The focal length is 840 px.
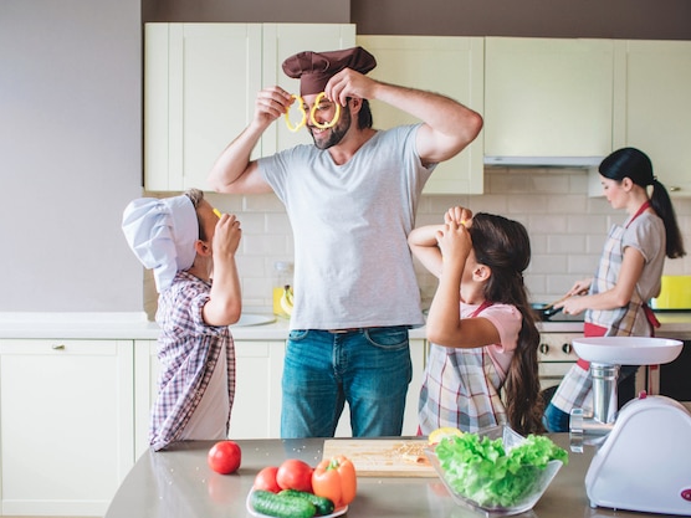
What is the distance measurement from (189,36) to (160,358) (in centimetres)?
224

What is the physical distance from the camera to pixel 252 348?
11.9 ft

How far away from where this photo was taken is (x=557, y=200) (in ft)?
14.3

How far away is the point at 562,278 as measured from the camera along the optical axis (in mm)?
4377

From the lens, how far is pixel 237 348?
362 cm

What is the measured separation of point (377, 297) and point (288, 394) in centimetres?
37

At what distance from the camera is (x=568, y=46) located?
4.01 metres

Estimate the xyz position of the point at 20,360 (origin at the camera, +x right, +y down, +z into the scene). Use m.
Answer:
(-1.39, 0.44, 3.58)

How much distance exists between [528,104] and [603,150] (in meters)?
0.42

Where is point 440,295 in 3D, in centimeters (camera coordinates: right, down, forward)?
(22, 8, 192)

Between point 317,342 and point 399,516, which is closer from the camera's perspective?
point 399,516

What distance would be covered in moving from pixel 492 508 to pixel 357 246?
1.09 m

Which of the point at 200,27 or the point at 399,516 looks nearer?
the point at 399,516

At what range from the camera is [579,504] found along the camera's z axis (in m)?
1.54

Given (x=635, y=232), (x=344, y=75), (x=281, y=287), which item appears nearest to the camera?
(x=344, y=75)

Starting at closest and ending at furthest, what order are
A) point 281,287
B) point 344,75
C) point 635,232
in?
1. point 344,75
2. point 635,232
3. point 281,287

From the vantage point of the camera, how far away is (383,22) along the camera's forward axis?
4.34 meters

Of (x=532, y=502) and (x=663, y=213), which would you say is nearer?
(x=532, y=502)

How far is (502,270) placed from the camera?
7.47 feet

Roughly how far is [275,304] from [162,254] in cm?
217

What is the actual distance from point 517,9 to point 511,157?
918mm

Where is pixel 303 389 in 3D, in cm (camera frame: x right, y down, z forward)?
(-12, 37, 237)

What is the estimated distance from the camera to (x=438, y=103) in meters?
2.32
